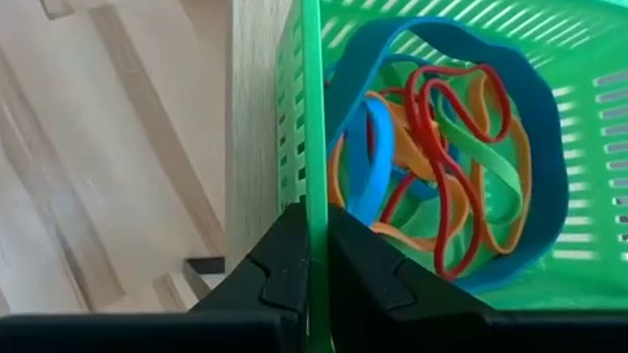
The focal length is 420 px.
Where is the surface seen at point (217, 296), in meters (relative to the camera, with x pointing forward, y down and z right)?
(0.061, 0.017, -0.014)

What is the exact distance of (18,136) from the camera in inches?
9.86

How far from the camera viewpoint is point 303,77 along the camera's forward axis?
0.104 meters

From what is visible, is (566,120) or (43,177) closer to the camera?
(566,120)

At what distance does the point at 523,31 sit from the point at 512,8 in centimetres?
2.0

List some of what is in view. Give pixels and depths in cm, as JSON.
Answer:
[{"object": "green basket", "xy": [570, 120], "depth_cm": 20.8}]

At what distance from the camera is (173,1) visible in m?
0.299

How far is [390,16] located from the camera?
165mm

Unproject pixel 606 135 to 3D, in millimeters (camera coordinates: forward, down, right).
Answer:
(196, -18, 129)

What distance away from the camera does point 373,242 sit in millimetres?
83

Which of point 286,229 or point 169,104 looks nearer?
point 286,229

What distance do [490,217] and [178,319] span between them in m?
0.182

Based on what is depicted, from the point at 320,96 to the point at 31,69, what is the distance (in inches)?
9.68

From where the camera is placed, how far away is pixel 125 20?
0.931ft

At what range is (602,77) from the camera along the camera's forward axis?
7.66 inches

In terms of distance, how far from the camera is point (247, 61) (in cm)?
16.3

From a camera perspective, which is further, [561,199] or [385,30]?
[561,199]

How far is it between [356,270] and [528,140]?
156mm
